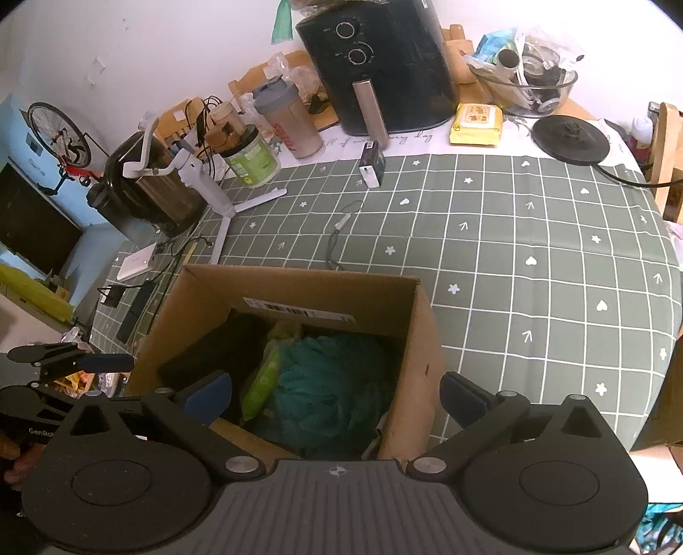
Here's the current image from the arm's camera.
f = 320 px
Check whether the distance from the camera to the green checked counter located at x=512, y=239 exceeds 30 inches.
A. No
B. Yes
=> A
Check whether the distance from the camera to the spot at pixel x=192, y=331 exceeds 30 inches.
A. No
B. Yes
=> A
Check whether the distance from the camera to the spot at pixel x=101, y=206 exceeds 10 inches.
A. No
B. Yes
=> B
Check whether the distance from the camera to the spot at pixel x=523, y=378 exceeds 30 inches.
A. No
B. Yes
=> A
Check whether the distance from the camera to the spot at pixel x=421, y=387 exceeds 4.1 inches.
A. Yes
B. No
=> A
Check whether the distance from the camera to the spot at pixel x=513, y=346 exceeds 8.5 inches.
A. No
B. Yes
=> B
